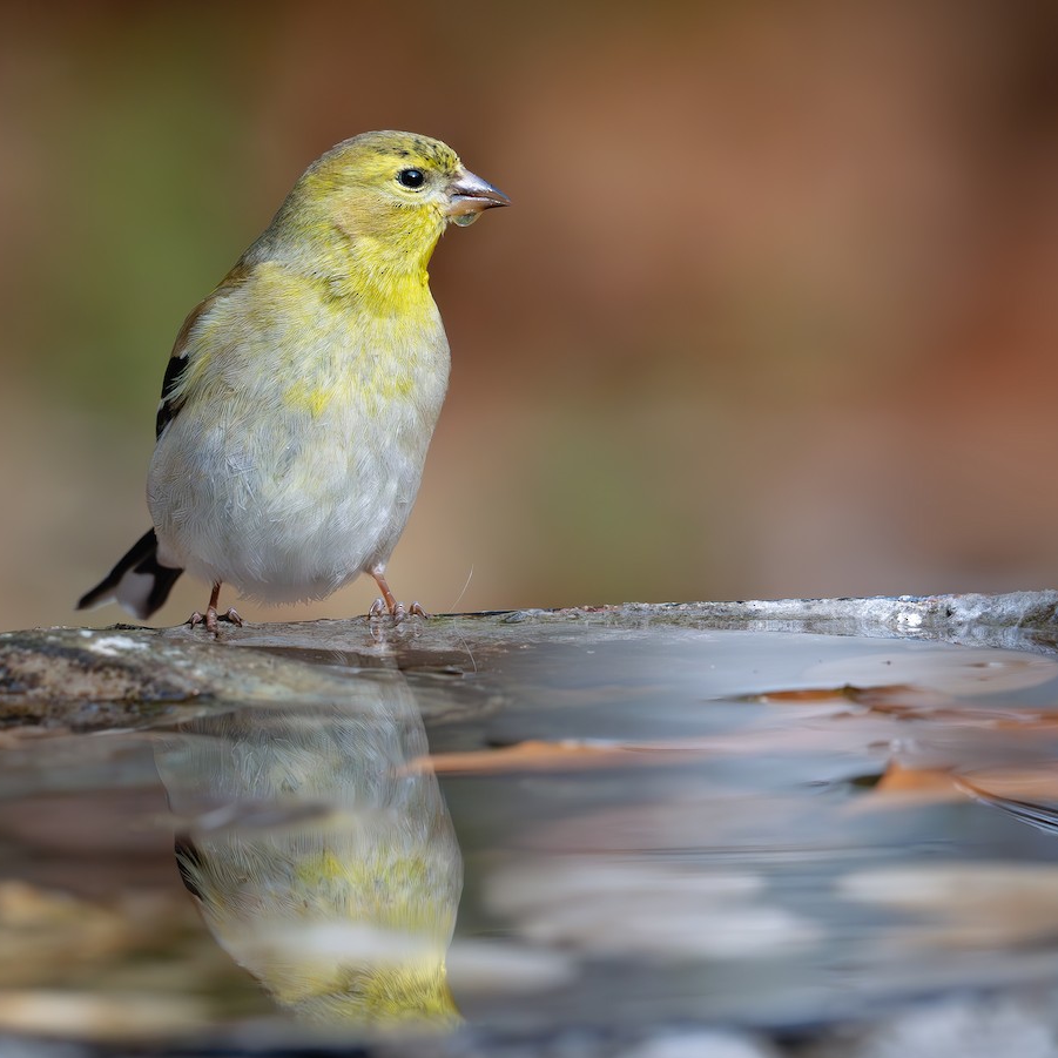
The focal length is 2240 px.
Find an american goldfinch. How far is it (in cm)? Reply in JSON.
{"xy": [305, 388], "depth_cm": 41.5}
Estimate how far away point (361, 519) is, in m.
0.427
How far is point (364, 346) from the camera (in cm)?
42.0
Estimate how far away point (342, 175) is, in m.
0.444
